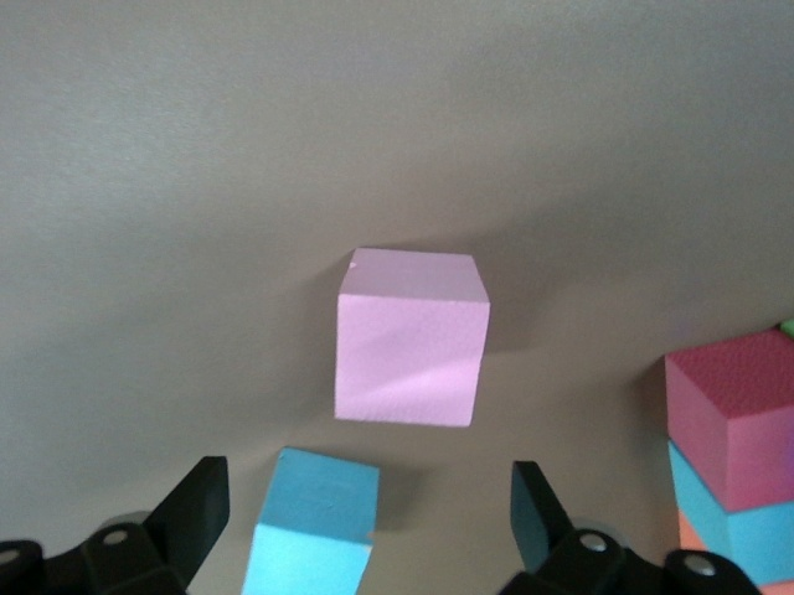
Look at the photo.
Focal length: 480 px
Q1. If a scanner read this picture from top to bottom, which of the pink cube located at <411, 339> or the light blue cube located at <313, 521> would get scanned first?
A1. the pink cube

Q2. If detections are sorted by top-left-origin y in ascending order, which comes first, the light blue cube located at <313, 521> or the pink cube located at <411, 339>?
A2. the pink cube

